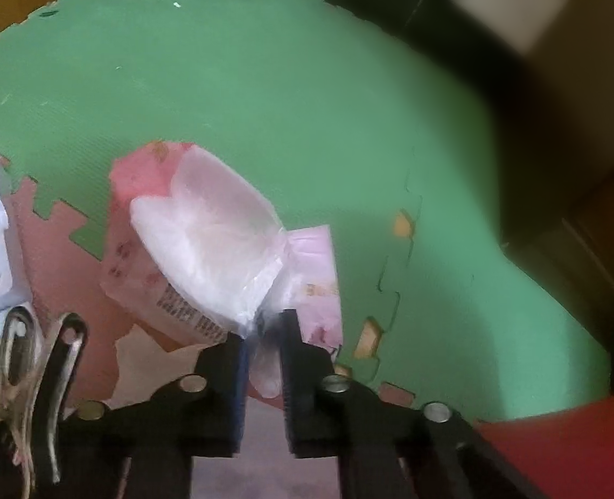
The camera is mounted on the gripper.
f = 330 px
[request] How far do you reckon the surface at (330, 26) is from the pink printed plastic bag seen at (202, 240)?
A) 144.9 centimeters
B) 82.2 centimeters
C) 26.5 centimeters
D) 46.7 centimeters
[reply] D)
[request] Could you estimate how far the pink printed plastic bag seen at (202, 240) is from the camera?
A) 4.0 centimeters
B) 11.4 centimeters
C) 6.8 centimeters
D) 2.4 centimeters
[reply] B)
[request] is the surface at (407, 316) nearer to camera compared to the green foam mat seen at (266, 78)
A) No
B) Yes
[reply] B)
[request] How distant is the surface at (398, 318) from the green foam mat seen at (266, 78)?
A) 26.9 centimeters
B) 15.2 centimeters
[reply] A)
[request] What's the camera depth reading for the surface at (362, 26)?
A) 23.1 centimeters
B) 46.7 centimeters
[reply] B)
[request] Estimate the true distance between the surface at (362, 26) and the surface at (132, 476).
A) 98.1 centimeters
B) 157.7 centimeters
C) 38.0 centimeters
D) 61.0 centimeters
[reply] D)
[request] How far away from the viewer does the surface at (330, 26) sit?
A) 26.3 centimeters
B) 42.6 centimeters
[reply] B)
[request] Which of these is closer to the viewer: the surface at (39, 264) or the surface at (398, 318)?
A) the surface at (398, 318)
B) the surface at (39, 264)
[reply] B)
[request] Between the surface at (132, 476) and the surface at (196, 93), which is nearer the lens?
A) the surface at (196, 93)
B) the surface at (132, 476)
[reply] B)
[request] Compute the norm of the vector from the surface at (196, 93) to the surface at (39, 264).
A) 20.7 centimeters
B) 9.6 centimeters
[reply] A)
